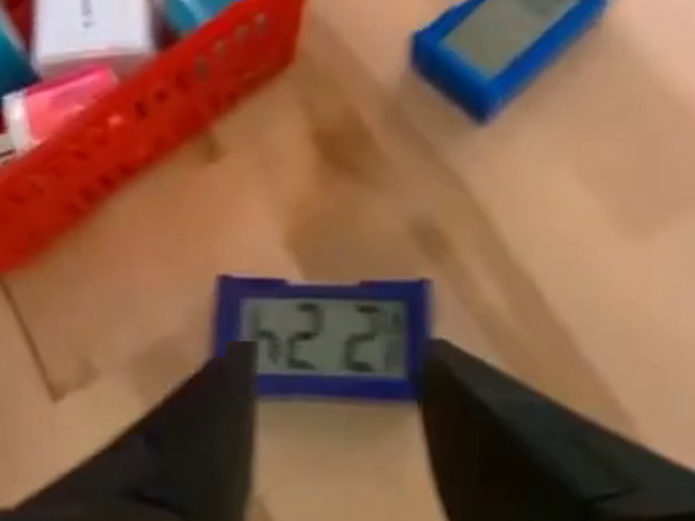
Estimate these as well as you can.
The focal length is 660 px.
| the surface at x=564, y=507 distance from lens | 64 mm |
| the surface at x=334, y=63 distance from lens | 228 mm |
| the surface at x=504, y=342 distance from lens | 200 mm |
